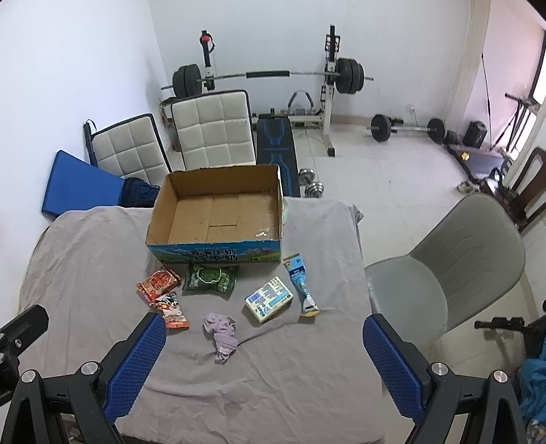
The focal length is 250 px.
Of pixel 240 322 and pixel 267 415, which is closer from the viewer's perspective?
pixel 267 415

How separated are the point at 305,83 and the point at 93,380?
2361mm

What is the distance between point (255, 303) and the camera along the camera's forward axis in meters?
0.513

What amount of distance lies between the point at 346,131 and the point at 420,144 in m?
0.863

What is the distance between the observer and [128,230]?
0.686 meters

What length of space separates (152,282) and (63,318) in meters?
0.333

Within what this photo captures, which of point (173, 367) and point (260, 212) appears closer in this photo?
point (173, 367)

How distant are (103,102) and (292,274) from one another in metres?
1.388

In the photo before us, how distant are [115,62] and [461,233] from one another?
200.1 centimetres

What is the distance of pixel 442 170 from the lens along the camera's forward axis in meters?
2.011

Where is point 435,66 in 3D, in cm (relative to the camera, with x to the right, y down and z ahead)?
(164.9, -162.4, 174.7)

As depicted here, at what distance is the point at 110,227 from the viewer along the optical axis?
2.276 ft

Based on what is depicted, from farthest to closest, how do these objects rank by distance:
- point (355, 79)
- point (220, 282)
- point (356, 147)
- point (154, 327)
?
point (356, 147) → point (355, 79) → point (220, 282) → point (154, 327)

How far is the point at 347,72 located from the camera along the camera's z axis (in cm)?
156.9

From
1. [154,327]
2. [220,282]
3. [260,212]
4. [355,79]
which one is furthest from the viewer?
[355,79]

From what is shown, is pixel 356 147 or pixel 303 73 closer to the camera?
pixel 303 73

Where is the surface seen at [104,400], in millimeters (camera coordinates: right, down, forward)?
(-56, 57, 51)

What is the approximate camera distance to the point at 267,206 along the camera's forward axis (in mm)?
717

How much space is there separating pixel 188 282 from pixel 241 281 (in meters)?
0.133

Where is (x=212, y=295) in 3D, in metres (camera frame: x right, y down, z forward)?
(-0.142, 0.172, 0.558)

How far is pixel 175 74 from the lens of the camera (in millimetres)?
1551

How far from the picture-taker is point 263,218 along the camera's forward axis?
27.29 inches

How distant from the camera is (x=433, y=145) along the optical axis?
2299 mm
